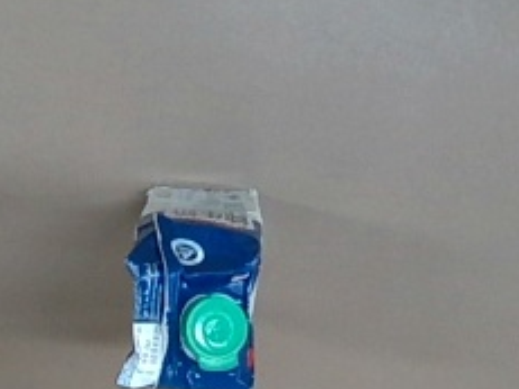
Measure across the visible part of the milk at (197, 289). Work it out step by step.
Physical span ≈ 5.8 cm
Opposite edges: (133, 285), (254, 293)
Apparent span = √((254 − 133)² + (293 − 285)²) = 121 px
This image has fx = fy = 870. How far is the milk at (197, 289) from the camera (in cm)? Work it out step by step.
Distance = focal length × physical span / apparent span = 870 × 5.8 / 121 = 41.7 cm
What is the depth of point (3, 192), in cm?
60.6
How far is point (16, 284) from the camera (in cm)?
61.5
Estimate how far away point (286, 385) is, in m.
0.627
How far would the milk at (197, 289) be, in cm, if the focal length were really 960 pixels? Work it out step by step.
Distance = focal length × physical span / apparent span = 960 × 5.8 / 121 = 46.0 cm
